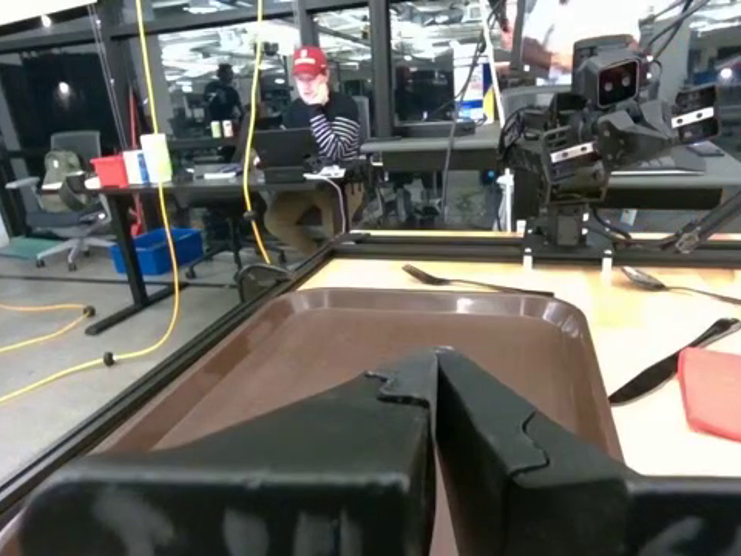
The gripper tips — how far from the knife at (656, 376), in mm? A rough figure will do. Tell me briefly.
The fingertips are 392 millimeters from the knife at (656, 376).

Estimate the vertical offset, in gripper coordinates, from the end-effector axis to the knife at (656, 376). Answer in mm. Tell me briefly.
You'd move 164 millimeters down.

